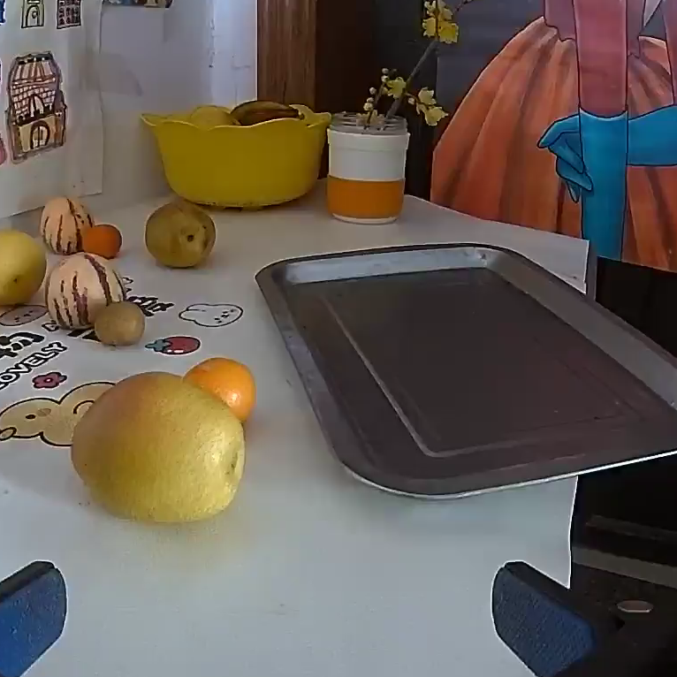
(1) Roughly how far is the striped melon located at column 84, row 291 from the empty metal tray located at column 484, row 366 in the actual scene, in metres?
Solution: My estimate is 0.239 metres.
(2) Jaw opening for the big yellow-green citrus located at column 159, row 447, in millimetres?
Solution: About 63 millimetres, judging by the image.
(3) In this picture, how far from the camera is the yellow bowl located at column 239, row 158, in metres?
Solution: I'd say 0.621 metres.
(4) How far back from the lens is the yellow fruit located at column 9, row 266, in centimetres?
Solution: 41.6 centimetres.
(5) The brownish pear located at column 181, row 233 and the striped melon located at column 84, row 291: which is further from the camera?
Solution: Farther: the brownish pear
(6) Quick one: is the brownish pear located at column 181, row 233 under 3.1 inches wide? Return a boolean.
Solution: true
